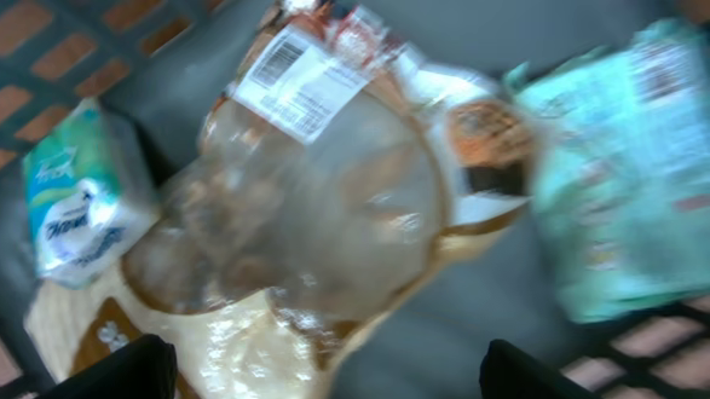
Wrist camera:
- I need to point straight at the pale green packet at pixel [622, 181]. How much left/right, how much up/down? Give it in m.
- 0.13 meters right; 0.01 meters up.
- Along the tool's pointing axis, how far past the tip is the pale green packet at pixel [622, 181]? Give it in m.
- ~0.08 meters.
